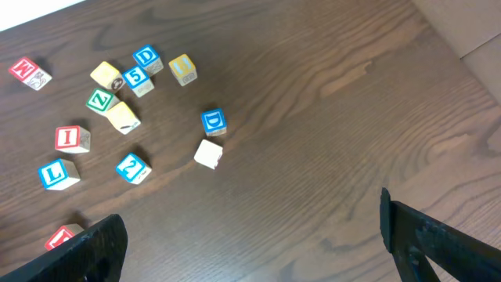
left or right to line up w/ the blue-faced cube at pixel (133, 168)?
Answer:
left
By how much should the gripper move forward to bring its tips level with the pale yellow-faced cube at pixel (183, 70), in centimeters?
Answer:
32.7 cm
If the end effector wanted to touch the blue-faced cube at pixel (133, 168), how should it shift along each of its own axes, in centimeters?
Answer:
left 15.7 cm / down 10.7 cm / forward 22.3 cm
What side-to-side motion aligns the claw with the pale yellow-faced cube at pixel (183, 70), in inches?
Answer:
left 4.0 in
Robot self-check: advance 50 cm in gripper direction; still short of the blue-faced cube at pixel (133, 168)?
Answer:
no
